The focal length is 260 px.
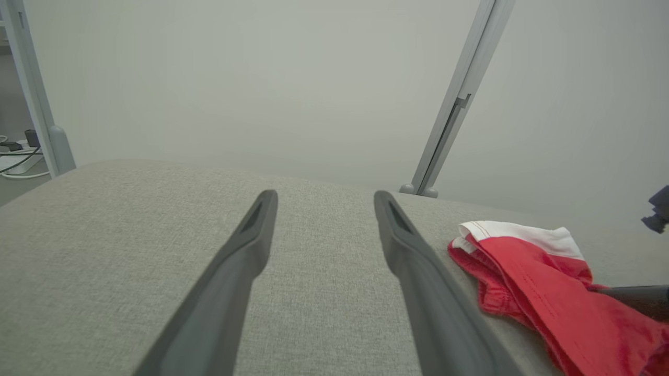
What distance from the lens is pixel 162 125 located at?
66.4 cm

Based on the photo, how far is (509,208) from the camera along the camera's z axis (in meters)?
0.761

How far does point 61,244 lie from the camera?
21.7 centimetres

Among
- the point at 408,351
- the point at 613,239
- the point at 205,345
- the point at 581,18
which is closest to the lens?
the point at 205,345

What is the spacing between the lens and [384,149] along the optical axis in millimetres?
681

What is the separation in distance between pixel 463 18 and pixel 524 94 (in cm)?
23.9

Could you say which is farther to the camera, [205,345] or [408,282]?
[408,282]

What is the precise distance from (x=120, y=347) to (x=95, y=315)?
1.38 inches

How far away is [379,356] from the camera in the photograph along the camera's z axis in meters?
0.179

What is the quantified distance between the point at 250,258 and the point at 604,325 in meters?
0.272

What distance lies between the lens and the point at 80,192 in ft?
0.955

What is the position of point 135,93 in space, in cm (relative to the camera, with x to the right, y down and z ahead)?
(-49.8, -21.4, 62.7)

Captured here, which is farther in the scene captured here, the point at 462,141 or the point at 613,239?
the point at 462,141

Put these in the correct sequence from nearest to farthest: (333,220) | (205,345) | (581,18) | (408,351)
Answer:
1. (205,345)
2. (408,351)
3. (333,220)
4. (581,18)

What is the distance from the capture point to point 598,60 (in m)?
0.564

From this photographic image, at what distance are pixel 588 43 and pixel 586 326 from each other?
67.2 cm

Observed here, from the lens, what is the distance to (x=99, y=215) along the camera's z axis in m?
0.258

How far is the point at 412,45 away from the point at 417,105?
13.5 cm

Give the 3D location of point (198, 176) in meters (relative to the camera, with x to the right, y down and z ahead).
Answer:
(-0.192, -0.004, 0.363)

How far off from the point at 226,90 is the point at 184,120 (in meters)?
0.145

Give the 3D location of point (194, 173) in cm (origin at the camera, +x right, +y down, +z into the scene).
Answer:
(-20.2, -0.9, 37.0)

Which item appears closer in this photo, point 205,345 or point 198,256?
point 205,345

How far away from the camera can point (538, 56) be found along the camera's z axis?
56.7cm
